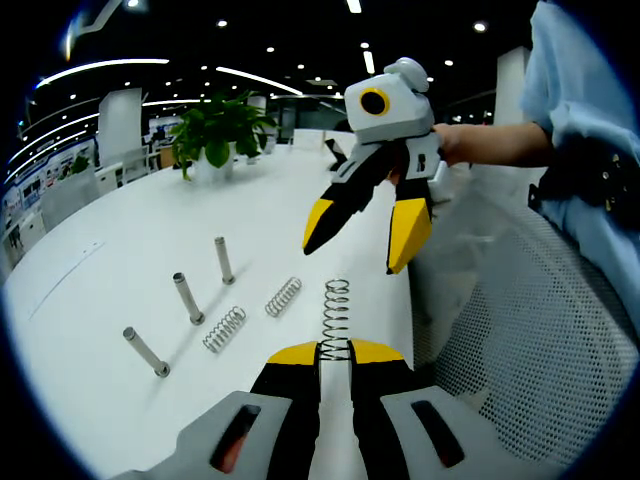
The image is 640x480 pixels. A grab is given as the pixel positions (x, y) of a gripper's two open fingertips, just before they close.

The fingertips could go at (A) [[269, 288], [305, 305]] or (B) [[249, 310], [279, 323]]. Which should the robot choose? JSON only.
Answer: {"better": "A", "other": "slips"}

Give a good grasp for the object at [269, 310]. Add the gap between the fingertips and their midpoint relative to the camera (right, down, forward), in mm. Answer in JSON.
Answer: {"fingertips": [[271, 292], [298, 305]], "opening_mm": 36, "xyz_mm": [-48, 61, 223]}

